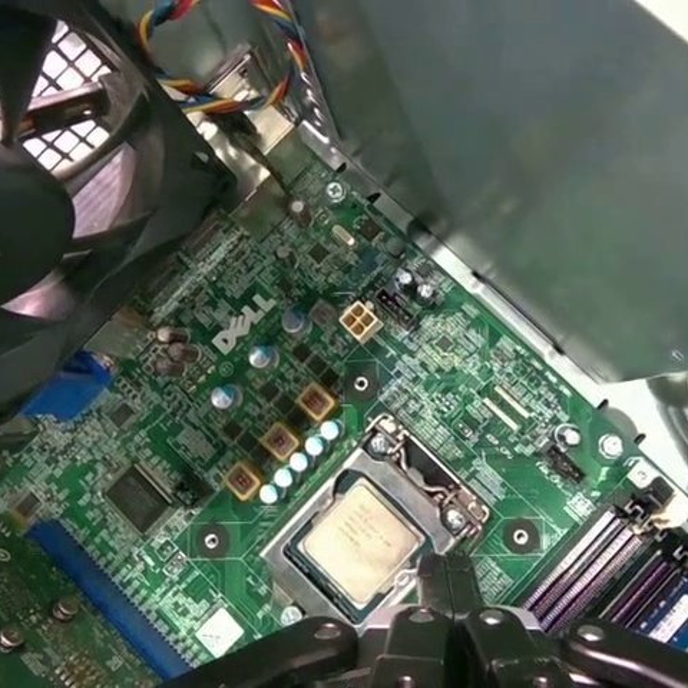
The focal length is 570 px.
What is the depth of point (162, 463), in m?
0.200
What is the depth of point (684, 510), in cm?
17.2
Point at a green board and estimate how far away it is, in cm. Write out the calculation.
Location: (455, 373)
Endpoints: (167, 635), (467, 294)
Apparent size = sqrt((467 - 167)**2 + (635 - 294)**2) = 454 px
Real size ~ 15.8 cm
Distance = focal length * real size / apparent size = 570 * 15.8 / 454 = 19.8 cm
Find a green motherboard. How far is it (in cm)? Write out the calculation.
Location: (298, 330)
Endpoints: (166, 641), (474, 297)
Apparent size = sqrt((474 - 166)**2 + (641 - 297)**2) = 462 px
Real size ~ 16.0 cm
Distance = focal length * real size / apparent size = 570 * 16.0 / 462 = 19.7 cm
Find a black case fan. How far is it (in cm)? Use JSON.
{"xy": [53, 250], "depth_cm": 12.1}
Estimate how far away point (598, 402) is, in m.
0.205
